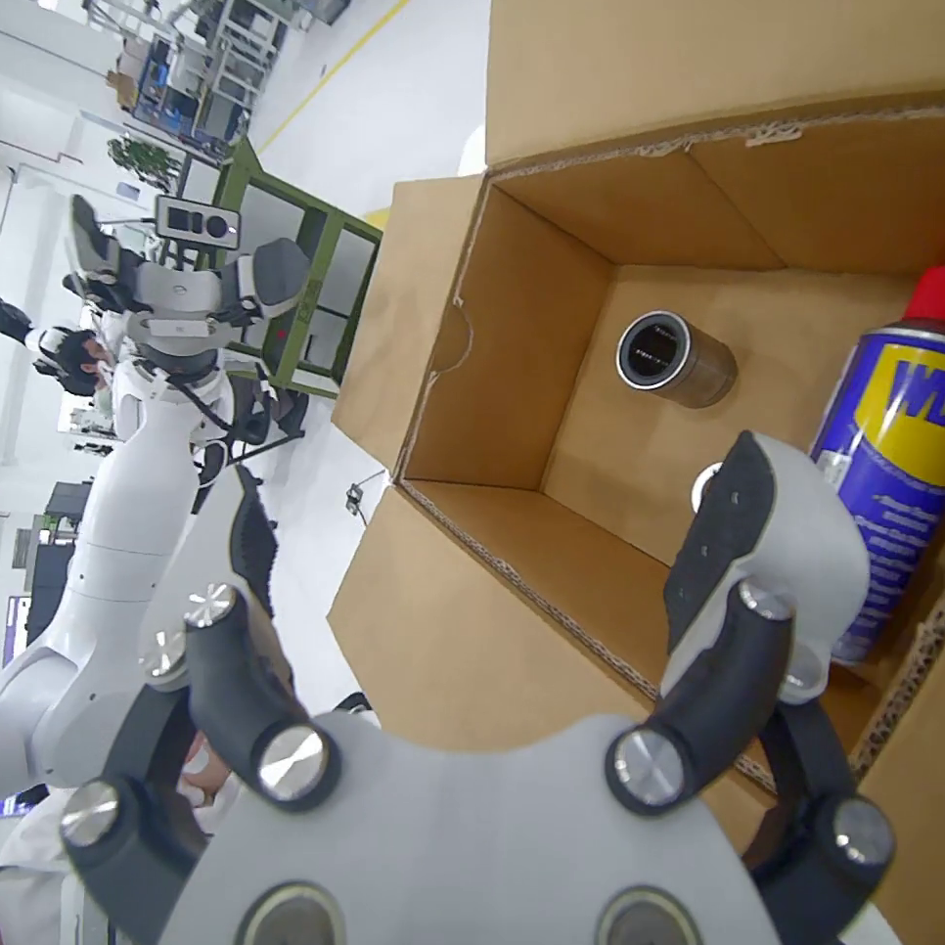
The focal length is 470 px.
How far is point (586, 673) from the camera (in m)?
0.205
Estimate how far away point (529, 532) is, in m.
0.326
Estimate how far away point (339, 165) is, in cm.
282.7
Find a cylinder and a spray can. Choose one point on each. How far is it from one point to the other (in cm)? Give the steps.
Cylinder: at (673, 360), depth ≈ 28.3 cm
Spray can: at (908, 437), depth ≈ 19.3 cm
Offset in the image plane ≈ 8.7 cm
Depth offset = 28.3 − 19.3 = 9.0 cm
Distance = √(offset in the image plane² + depth offset²) = √(8.7² + 9.0²) = 12.5 cm
